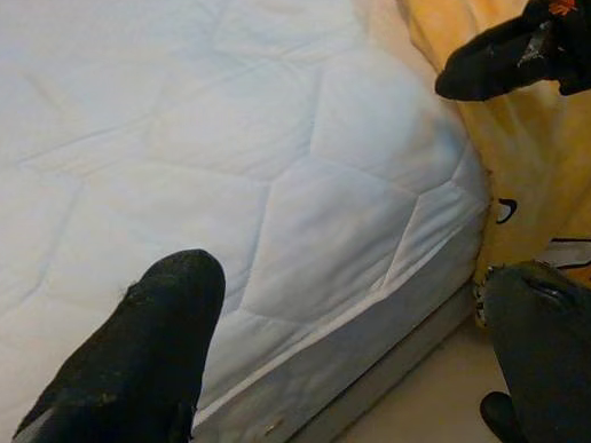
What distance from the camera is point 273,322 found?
0.31 metres

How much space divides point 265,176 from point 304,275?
7.0 centimetres

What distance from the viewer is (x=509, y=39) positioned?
26.1cm

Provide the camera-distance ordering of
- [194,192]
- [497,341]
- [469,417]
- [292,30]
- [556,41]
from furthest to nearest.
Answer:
[469,417] → [292,30] → [194,192] → [556,41] → [497,341]

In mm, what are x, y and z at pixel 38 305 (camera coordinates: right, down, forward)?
(-150, 49, 278)

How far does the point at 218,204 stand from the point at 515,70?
189mm

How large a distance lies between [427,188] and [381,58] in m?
0.10

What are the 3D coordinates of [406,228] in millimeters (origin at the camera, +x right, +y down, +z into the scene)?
(82, 6, 347)

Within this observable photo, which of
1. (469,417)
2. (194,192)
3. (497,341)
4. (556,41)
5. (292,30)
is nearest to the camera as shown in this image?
(497,341)

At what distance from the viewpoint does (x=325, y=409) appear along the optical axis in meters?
0.52

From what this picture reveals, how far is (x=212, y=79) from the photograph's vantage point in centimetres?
34.8

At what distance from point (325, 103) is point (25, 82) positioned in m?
0.23

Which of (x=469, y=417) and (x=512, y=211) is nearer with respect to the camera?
(x=512, y=211)

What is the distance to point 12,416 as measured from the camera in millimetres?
264

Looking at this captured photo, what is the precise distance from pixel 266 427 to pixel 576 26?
359 mm

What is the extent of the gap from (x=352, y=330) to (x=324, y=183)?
0.455ft

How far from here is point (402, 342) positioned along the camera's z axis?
55.4 cm

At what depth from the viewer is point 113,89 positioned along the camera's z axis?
1.159 feet

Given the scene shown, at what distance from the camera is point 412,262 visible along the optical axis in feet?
1.19

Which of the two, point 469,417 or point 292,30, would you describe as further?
point 469,417

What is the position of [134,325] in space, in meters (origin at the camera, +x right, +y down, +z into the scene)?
(-0.025, 0.016, 0.073)

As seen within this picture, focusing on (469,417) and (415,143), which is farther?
(469,417)

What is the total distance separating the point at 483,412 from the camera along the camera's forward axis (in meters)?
0.76
